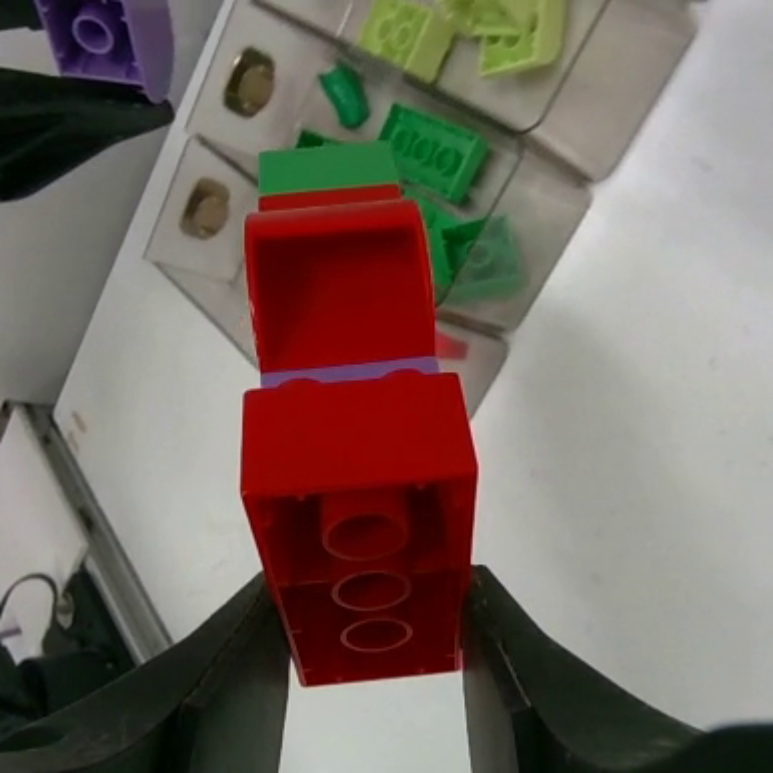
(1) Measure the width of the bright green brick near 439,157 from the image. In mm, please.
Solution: My estimate is 32 mm.
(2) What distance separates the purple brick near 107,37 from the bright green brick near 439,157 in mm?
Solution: The distance is about 161 mm.
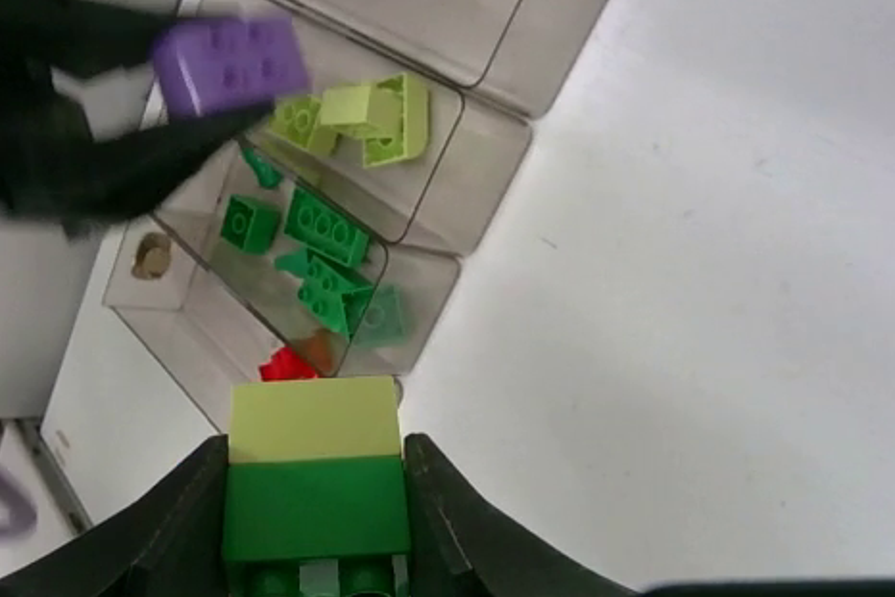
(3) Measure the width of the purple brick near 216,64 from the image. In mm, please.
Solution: My estimate is 35 mm.
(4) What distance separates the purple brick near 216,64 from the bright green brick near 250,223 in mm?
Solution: The distance is about 208 mm.
